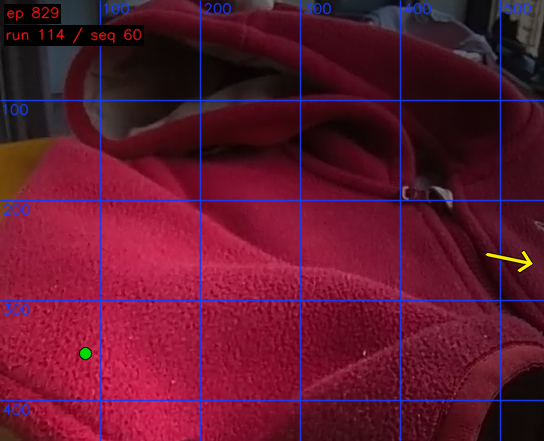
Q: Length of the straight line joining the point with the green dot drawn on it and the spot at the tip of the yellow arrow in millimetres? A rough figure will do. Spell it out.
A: one hundred eighty-three millimetres
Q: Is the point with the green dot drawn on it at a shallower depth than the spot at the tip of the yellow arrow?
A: yes
